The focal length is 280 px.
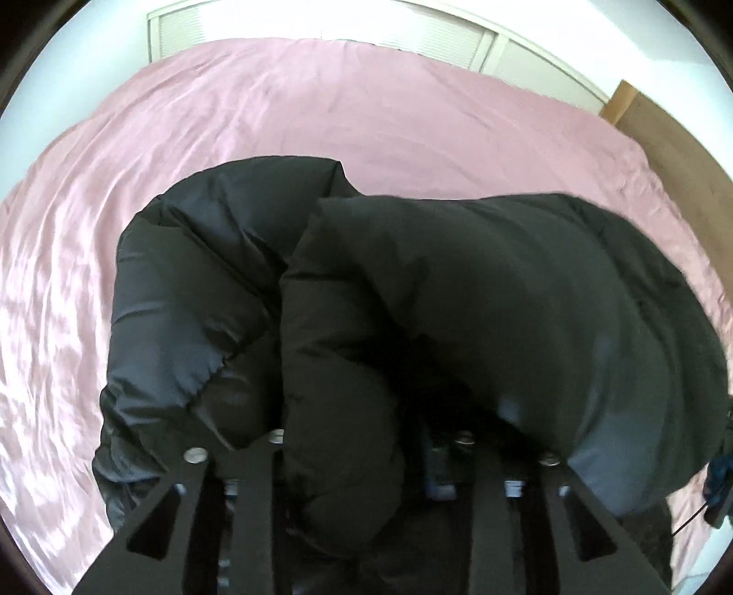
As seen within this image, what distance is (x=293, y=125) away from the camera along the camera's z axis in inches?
11.60

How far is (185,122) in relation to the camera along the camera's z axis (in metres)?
0.263

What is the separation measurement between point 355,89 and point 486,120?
266 mm

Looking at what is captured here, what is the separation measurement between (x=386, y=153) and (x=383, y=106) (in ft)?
0.482

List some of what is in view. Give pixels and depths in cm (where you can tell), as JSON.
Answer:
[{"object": "black puffy jacket", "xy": [458, 311]}, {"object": "pink sheet", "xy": [274, 128], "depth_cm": 28.5}]

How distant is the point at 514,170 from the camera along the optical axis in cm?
37.2

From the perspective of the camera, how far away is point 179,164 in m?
0.226

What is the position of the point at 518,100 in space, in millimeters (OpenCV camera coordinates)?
(426, -610, 562)

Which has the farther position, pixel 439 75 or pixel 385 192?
pixel 439 75

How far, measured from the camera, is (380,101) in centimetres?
37.8

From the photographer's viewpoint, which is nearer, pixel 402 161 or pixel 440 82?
pixel 402 161

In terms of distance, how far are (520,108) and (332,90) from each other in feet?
1.735

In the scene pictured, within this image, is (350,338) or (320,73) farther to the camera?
(320,73)

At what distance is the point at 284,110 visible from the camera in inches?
12.22

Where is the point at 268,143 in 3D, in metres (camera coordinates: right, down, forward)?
(-0.118, -0.195, 0.269)

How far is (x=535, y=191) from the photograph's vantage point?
1.189 ft

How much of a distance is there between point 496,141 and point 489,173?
5.20 inches

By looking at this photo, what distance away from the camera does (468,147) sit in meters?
0.367
